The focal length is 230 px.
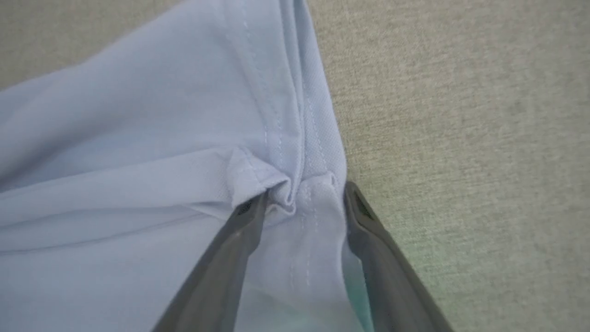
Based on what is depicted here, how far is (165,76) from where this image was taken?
0.101m

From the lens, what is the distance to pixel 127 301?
0.369ft

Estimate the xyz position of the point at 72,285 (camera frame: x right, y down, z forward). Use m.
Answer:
(-0.119, 0.064, 0.116)

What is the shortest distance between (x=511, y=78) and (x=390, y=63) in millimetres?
50

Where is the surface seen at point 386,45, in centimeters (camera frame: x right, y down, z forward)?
(3.9, -5.1, 9.7)

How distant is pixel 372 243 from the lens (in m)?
0.075

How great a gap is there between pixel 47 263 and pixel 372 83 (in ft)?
0.631

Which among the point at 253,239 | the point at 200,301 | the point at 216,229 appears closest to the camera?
the point at 200,301

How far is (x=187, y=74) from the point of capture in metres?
0.101

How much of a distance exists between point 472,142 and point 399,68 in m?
0.043

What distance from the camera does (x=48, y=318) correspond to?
0.385 ft

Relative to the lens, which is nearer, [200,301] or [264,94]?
[200,301]

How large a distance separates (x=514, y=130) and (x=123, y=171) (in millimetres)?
173

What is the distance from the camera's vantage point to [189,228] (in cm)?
10.7

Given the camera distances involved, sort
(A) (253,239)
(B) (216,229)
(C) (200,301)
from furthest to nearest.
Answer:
(B) (216,229) → (A) (253,239) → (C) (200,301)

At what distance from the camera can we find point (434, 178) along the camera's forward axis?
0.094m

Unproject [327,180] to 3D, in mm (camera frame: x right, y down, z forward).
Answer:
(13, 7, 95)

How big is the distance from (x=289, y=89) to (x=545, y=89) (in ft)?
0.351

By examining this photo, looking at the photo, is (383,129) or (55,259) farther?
(55,259)

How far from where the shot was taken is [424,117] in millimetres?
94

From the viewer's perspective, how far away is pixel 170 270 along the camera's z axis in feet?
0.355

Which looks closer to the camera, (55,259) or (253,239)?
(253,239)

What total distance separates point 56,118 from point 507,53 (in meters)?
0.205
